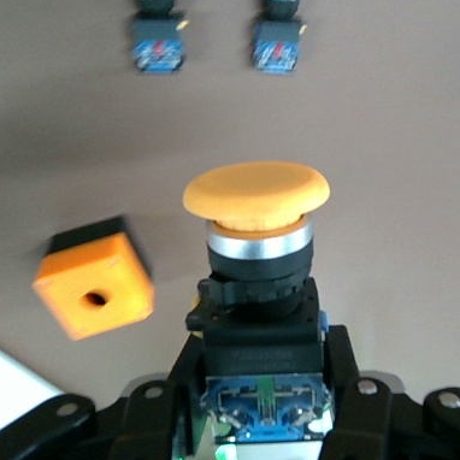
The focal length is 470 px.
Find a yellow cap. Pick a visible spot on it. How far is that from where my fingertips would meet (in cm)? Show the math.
Where the fingertips would meet: at (269, 348), depth ≈ 16.4 cm
Yellow cap: at (261, 195), depth ≈ 12.5 cm
Ahead = object depth - fingertip depth = 12.5 - 16.4 = -3.9 cm
Right of the fingertips ≈ 0.1 cm
Down from the fingertips ≈ -5.5 cm
Straight-line distance = sqrt(ahead^2 + right^2 + down^2) = sqrt((-3.9)^2 + 0.1^2 + (-5.5)^2) = 6.7 cm
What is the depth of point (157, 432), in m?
0.096
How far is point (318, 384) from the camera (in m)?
0.134
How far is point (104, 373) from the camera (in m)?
0.552
